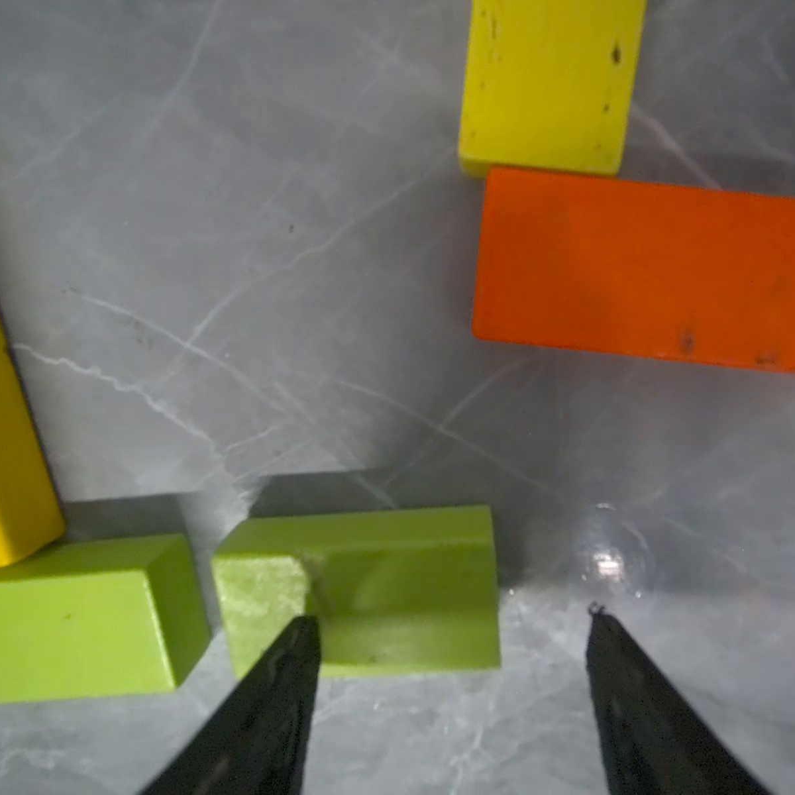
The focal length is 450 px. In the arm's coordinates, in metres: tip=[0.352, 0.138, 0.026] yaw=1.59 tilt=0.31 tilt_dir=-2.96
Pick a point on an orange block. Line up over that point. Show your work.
Orange block: pixel (727, 274)
Going straight down, the gripper lands at: (436, 645)
Gap right in the picture ≈ 0.052 m
Gap up in the picture ≈ 0.072 m
Picture right, in the arm's axes = (cos(yaw), sin(yaw)) = (cos(1.59), sin(1.59)) = (-0.019, 1.000)
Picture up, in the arm's axes = (-sin(yaw), cos(yaw)) = (-1.000, -0.019)
Move = gap right * picture right + gap up * picture up = 0.052 * (-0.019, 1.000) + 0.072 * (-1.000, -0.019) = (-0.073, 0.051) m
New position = tip + move = (0.352, 0.138) + (-0.073, 0.051) = (0.279, 0.189) m
Length of the move = sqrt((-0.073)^2 + 0.051^2) = 0.089 m
Lined up to begin with (within 0.02 m)? 0.089 >= 0.02, so no
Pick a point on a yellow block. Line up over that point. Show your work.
Yellow block: pixel (548, 83)
Going straight down, the gripper lands at: (436, 645)
Gap right in the picture ≈ 0.019 m
Gap up in the picture ≈ 0.103 m
Picture right, in the arm's axes = (cos(yaw), sin(yaw)) = (cos(1.59), sin(1.59)) = (-0.019, 1.000)
Picture up, in the arm's axes = (-sin(yaw), cos(yaw)) = (-1.000, -0.019)
Move = gap right * picture right + gap up * picture up = 0.019 * (-0.019, 1.000) + 0.103 * (-1.000, -0.019) = (-0.103, 0.017) m
New position = tip + move = (0.352, 0.138) + (-0.103, 0.017) = (0.249, 0.155) m
Length of the move = sqrt((-0.103)^2 + 0.017^2) = 0.104 m
Lined up to begin with (within 0.02 m)? 0.104 >= 0.02, so no
